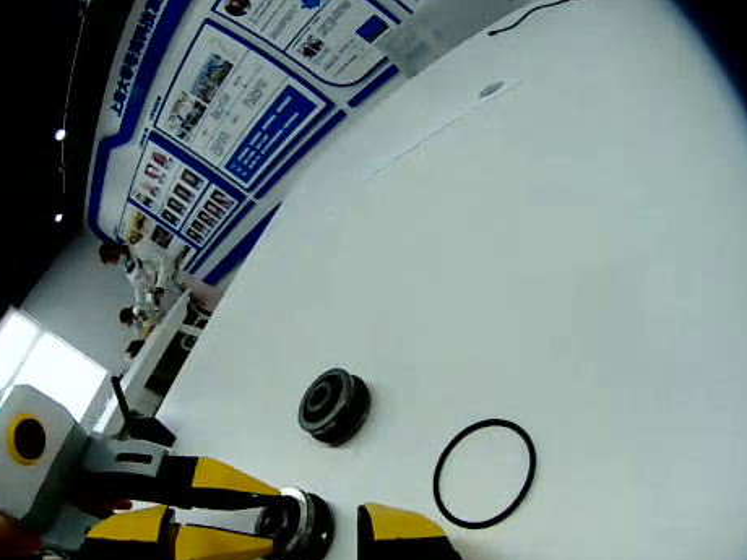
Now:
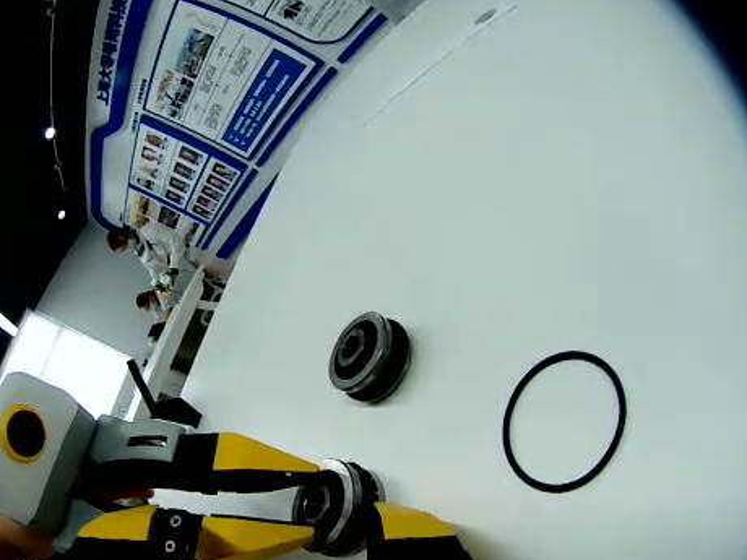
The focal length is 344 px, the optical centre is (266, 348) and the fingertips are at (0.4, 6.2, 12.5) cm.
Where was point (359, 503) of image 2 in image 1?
[311, 524]
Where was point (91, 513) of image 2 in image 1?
[81, 516]
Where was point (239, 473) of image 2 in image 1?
[213, 491]
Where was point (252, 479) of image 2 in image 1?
[224, 497]
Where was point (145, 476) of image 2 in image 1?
[128, 487]
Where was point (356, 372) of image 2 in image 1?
[321, 417]
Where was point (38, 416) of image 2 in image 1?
[41, 425]
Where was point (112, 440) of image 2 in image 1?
[102, 454]
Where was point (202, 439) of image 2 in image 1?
[183, 460]
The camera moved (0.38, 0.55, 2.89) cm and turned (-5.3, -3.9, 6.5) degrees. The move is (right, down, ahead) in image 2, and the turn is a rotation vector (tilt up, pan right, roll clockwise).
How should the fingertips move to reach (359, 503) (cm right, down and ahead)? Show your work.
Same point in image 1: (311, 524)
Lens distortion: too large to triangulate
Depth ≈ 11.8 cm
Right of the camera ≈ 3.5 cm
Down from the camera ≈ 5.9 cm
Offset = (right, down, depth) − fingertips = (3.5, 5.9, 11.8) − (0.4, 6.2, 12.5) = (3.1, -0.3, -0.7) cm
Between the fingers? maybe
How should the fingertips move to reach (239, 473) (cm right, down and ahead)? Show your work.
Same point in image 1: (213, 491)
Lens distortion: too large to triangulate
Depth ≈ 14.2 cm
Right of the camera ≈ -1.2 cm
Down from the camera ≈ 5.4 cm
Offset = (right, down, depth) − fingertips = (-1.2, 5.4, 14.2) − (0.4, 6.2, 12.5) = (-1.6, -0.8, 1.7) cm
Between the fingers? no
